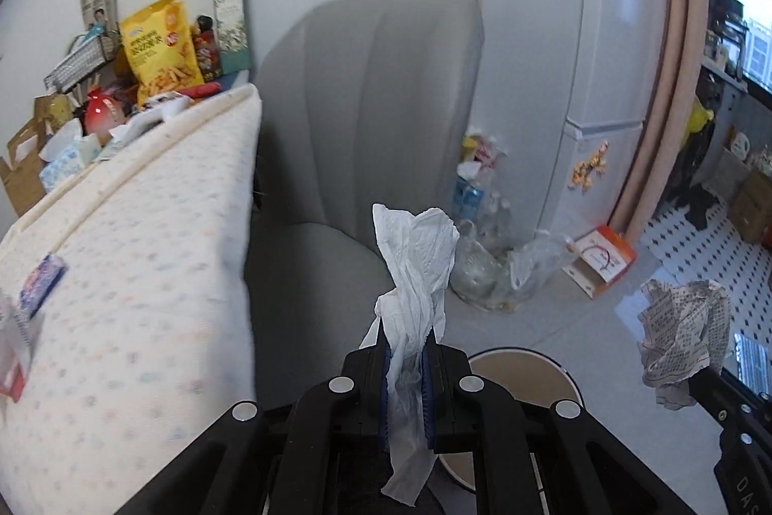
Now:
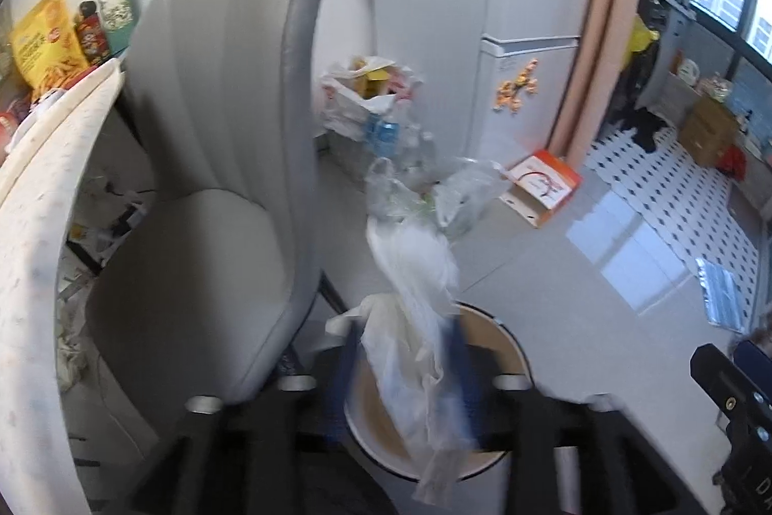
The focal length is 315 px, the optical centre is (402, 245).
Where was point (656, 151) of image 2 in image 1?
[706, 228]
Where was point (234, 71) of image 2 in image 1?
[371, 127]
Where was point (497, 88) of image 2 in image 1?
[574, 168]
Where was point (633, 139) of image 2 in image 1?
[686, 216]
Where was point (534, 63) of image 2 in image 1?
[606, 146]
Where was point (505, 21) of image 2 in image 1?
[586, 108]
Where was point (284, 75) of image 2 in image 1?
[447, 151]
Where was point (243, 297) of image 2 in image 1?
[350, 323]
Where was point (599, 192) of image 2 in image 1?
[651, 268]
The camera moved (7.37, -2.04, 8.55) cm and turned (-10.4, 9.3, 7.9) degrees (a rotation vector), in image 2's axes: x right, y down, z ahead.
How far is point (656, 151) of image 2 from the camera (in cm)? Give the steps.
In image 1: (706, 228)
Lens distortion: too large to triangulate
Depth by eye ≈ 137.0 cm
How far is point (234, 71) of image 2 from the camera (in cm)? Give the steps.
In image 1: (371, 127)
Lens distortion: too large to triangulate
Depth by eye ≈ 32.8 cm
